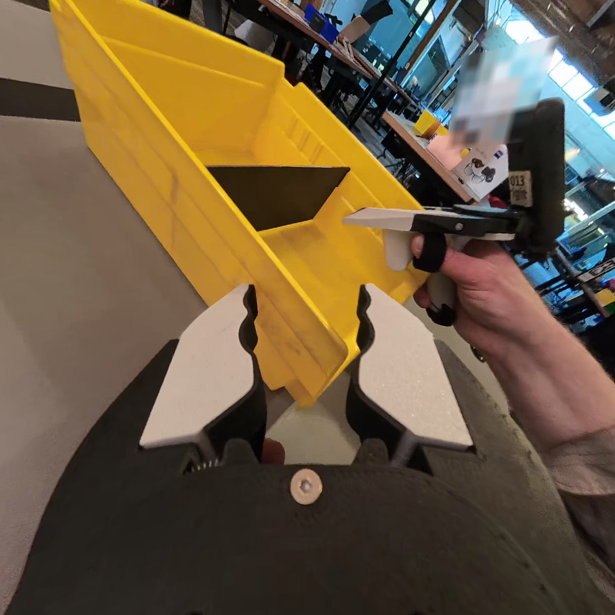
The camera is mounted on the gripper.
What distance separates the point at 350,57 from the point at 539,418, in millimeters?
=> 3579
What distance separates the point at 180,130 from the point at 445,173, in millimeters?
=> 1369
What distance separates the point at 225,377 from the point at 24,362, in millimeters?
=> 130
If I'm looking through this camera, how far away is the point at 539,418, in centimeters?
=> 23.4
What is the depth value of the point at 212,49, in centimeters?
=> 22.8
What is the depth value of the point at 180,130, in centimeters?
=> 25.8
